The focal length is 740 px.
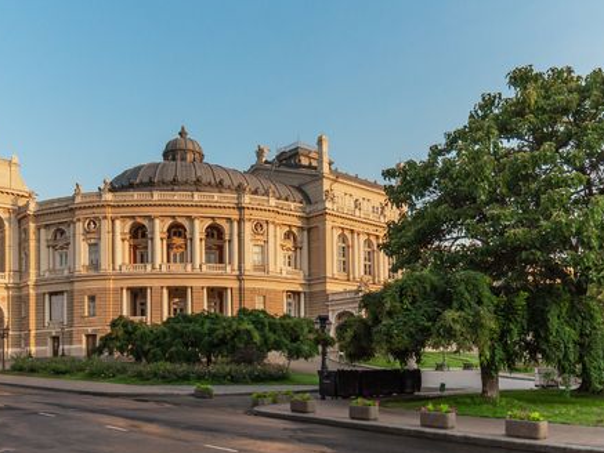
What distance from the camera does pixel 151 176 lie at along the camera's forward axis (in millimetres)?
78244

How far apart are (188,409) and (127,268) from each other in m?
44.8

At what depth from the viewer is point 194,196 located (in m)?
71.9

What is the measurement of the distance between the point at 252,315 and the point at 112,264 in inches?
1158

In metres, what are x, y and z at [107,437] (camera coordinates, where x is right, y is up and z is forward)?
(-4.80, -5.19, 17.92)

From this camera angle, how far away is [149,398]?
32.8 metres

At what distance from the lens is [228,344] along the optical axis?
4296 cm

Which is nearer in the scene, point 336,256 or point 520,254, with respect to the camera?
point 520,254

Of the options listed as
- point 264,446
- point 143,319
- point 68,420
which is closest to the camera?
point 264,446

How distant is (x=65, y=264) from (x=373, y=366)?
3520 centimetres

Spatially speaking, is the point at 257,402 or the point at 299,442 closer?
the point at 299,442

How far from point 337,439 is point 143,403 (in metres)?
13.5

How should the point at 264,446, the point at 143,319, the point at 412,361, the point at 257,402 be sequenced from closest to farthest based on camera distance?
the point at 264,446 → the point at 257,402 → the point at 412,361 → the point at 143,319

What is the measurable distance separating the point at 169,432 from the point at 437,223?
14.1 metres

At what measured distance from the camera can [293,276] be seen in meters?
76.8

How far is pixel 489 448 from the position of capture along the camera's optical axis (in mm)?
17424

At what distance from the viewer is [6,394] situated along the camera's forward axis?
34.1m

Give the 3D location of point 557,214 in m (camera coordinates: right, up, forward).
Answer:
(7.90, 0.36, 23.38)

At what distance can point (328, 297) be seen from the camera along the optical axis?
75.5m

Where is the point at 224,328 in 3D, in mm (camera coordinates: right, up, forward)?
(-4508, -5911, 42733)

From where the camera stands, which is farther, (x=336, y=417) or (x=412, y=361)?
(x=412, y=361)

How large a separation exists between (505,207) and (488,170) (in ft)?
4.59

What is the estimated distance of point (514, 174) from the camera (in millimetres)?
26326
